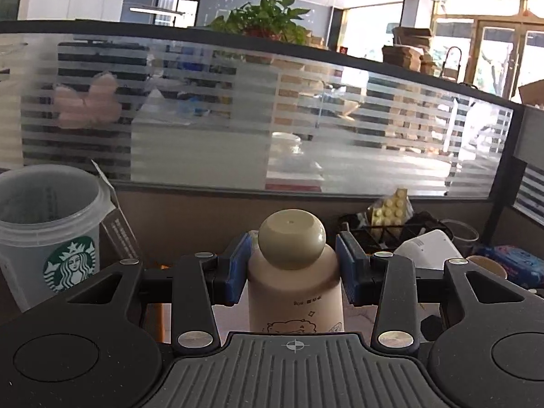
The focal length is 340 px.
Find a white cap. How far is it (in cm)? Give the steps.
Position in the image: (291, 238)
Edge pixels: (258, 239), (325, 239)
Apparent span = 325 − 258 = 67 px
Actual span ≈ 2.4 cm
Depth = focal length × actual span / apparent span = 340 × 2.4 / 67 = 12.2 cm
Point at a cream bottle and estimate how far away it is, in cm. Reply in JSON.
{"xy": [294, 284], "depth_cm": 11.4}
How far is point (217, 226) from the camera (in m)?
0.494
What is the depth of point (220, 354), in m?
0.056
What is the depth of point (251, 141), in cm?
47.9
